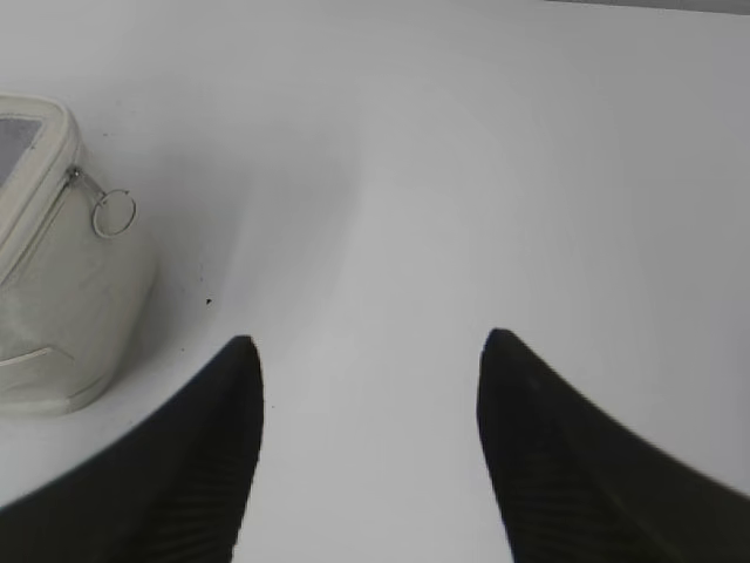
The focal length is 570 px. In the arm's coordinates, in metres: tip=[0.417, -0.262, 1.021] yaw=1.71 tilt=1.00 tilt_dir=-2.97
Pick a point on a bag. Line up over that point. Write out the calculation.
Bag: pixel (76, 257)
Going straight down, the gripper lands at: (388, 536)
Gap right in the image ≈ -0.161 m
Gap up in the image ≈ 0.128 m
Image right, in the arm's axes = (cos(yaw), sin(yaw)) = (cos(1.71), sin(1.71)) = (-0.139, 0.990)
Image up, in the arm's axes = (-sin(yaw), cos(yaw)) = (-0.990, -0.139)
Move = gap right · image right + gap up · image up = -0.161 · (-0.139, 0.990) + 0.128 · (-0.990, -0.139) = (-0.104, -0.177) m
Goal = tip + move = (0.417, -0.262) + (-0.104, -0.177) = (0.313, -0.439) m
Length of the move = √((-0.104)² + (-0.177)²) = 0.205 m
Lined up before the move (within 0.02 m)? 0.205 ≥ 0.02, so no
